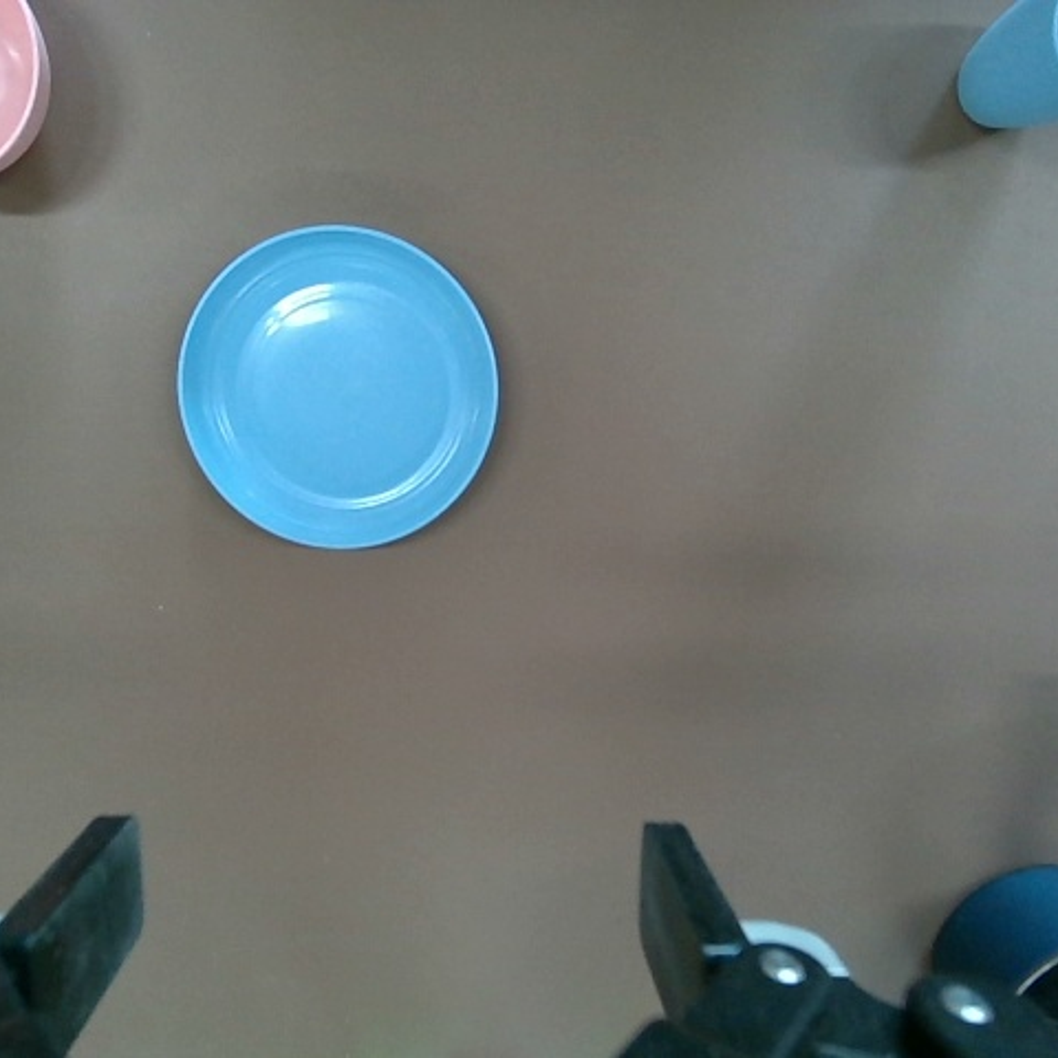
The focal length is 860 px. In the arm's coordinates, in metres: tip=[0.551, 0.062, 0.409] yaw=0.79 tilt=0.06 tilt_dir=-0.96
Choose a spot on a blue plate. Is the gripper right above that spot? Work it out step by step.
Blue plate: pixel (340, 380)
Going straight down, the gripper lands at: (439, 516)
Offset right in the image ~ -0.062 m
Offset up in the image ~ 0.088 m
Image right, in the arm's axes = (cos(yaw), sin(yaw)) = (cos(0.79), sin(0.79)) = (0.704, 0.710)
Image up, in the arm's axes = (-sin(yaw), cos(yaw)) = (-0.710, 0.704)
Move = offset right * image right + offset up * image up = -0.062 * (0.704, 0.710) + 0.088 * (-0.710, 0.704) = (-0.106, 0.018) m
Target = tip + move = (0.551, 0.062) + (-0.106, 0.018) = (0.445, 0.080) m
Length of the move = sqrt((-0.106)**2 + 0.018**2) = 0.108 m
Lined up (within 0.02 m)? 0.108 >= 0.02, so no
